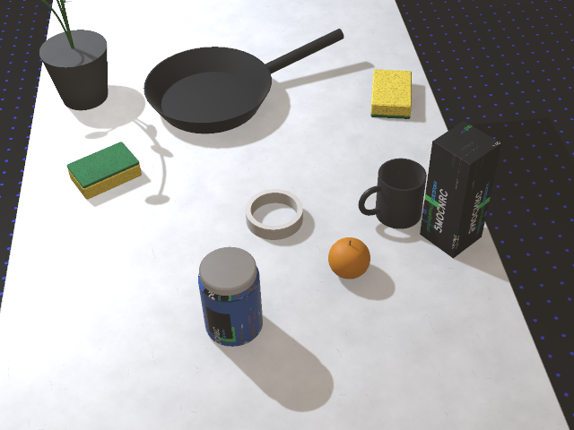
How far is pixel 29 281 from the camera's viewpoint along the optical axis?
123.4 centimetres

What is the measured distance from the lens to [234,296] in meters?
1.061

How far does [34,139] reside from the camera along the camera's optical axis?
1476 mm

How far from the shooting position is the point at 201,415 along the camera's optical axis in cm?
106.4

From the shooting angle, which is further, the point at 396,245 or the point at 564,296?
the point at 564,296

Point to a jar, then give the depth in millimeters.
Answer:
[230, 296], 1061 millimeters

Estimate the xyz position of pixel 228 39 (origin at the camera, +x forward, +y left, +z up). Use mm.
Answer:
(1692, 123, 368)

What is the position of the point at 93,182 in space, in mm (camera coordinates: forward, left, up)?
(1342, 322, 55)

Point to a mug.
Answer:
(395, 201)

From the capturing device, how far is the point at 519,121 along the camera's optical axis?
2.472 metres

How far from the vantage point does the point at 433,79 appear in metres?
2.635

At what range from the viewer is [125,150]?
1.396 metres

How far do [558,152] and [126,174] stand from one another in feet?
4.799

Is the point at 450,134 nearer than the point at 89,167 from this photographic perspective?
Yes

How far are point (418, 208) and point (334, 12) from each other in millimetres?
653

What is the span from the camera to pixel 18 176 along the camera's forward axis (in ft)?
7.709

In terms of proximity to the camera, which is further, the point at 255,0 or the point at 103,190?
the point at 255,0

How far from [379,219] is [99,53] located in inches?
23.70

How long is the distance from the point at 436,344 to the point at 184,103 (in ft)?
2.275
